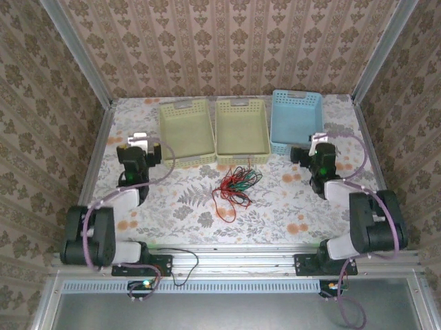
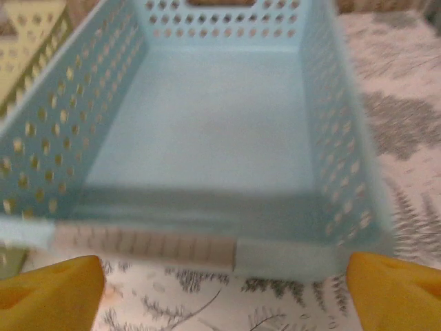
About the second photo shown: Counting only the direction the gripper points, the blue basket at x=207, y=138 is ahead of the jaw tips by 6.6 inches.
